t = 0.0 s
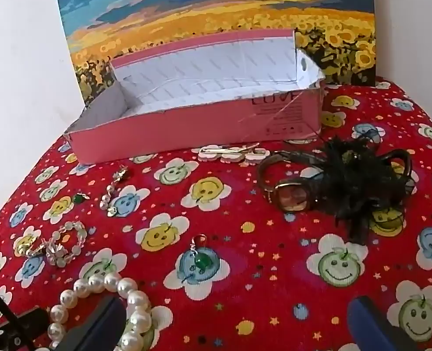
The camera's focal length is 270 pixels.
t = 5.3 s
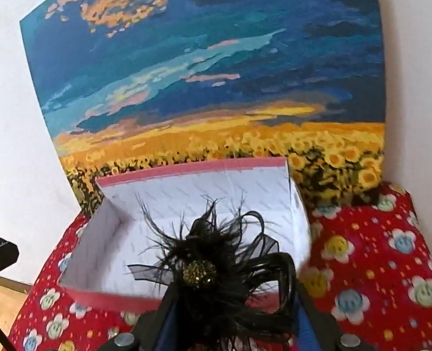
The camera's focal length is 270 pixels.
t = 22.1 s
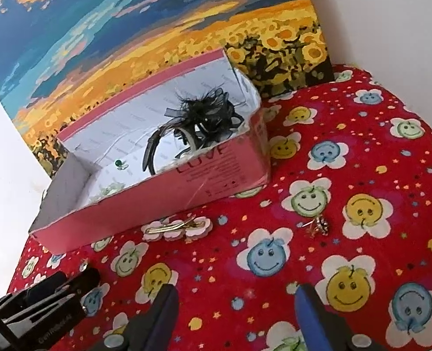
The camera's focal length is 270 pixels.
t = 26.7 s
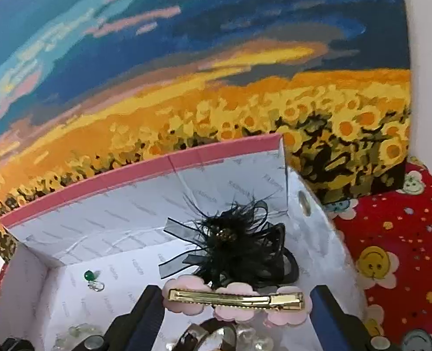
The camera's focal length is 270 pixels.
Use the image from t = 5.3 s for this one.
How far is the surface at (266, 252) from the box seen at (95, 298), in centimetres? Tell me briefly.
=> The distance is about 23.4 cm.
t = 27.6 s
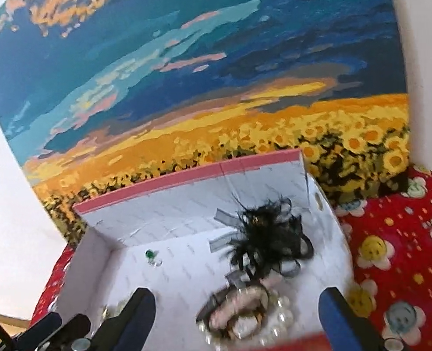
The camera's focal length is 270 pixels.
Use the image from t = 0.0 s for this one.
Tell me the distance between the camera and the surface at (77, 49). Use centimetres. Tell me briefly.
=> 39.1 cm or so.
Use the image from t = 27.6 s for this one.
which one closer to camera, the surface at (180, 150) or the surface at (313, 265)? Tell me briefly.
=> the surface at (313, 265)
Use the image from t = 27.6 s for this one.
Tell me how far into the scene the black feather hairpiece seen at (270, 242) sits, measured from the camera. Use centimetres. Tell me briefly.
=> Maybe 22.2 cm.
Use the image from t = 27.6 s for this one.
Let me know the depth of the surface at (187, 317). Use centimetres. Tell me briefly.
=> Depth: 22.1 cm.
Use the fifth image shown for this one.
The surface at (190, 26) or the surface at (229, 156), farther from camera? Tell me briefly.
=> The surface at (229, 156) is further away.
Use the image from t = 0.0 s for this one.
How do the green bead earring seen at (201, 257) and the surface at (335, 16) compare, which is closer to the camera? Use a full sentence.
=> The green bead earring seen at (201, 257) is the nearer one.
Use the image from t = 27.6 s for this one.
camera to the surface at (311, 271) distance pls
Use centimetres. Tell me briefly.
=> It's about 21.6 cm away.
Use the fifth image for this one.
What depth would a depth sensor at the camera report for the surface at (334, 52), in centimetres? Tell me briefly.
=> That's 20.7 cm.
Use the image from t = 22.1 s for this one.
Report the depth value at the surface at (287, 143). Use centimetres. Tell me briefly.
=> Around 24.8 cm.
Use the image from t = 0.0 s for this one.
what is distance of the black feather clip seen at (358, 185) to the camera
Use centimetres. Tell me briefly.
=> Somewhere near 14.7 cm.
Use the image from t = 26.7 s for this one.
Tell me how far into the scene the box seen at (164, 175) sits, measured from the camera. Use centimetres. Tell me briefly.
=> 19.0 cm from the camera.
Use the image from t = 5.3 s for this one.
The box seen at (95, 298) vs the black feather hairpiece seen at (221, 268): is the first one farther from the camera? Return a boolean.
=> true
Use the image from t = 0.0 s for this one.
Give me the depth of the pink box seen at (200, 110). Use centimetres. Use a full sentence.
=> The camera is 23.7 cm from the pink box seen at (200, 110).
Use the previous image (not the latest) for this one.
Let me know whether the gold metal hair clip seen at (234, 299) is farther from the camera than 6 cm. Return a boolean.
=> true
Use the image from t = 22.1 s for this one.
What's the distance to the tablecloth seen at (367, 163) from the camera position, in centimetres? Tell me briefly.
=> Depth: 18.9 cm.
